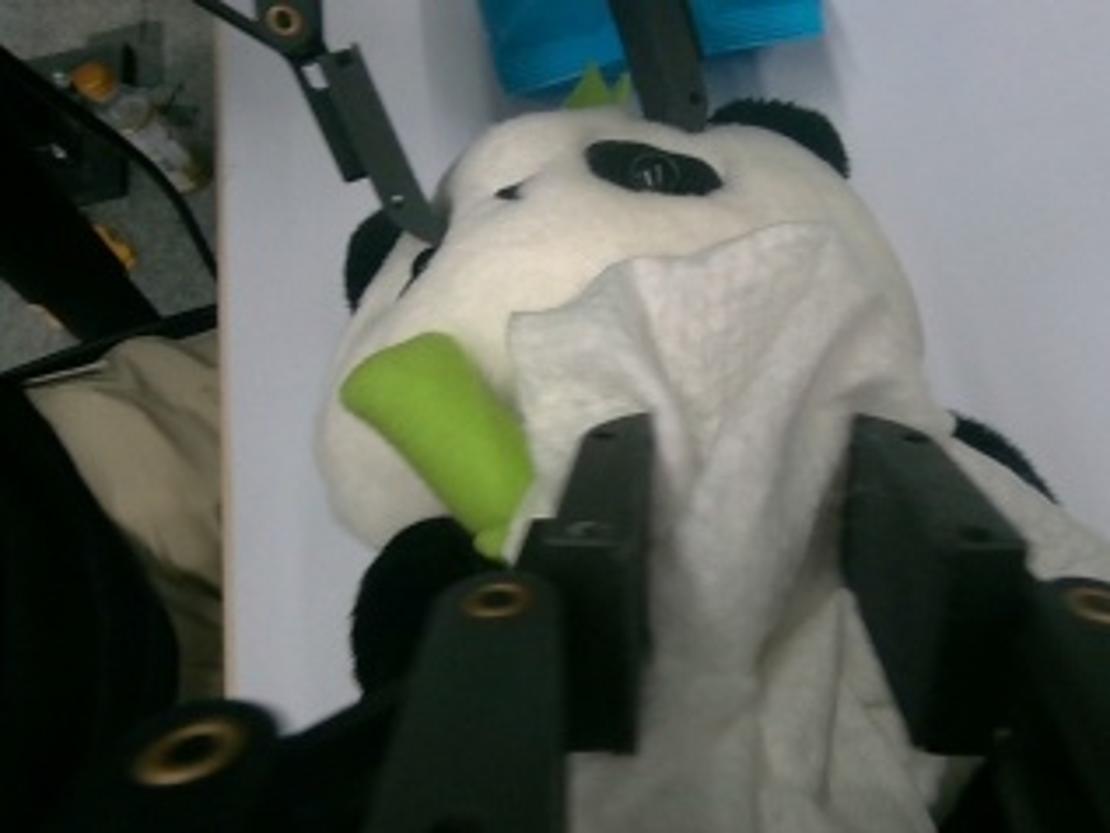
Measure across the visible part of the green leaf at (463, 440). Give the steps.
Physical size ≈ 2.7 cm
Edges: (380, 350), (520, 501)
Apparent size = √((520 - 380)² + (501 - 350)²) = 206 px
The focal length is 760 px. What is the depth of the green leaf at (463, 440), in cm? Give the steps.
Distance from the camera = focal length × physical size / apparent size = 760 × 2.7 / 206 = 10.0 cm
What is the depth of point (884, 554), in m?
0.086
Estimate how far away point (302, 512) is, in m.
0.234
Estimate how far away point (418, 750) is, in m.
0.051
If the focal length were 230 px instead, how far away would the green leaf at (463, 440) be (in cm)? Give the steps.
Distance from the camera = focal length × physical size / apparent size = 230 × 2.7 / 206 = 3.0 cm
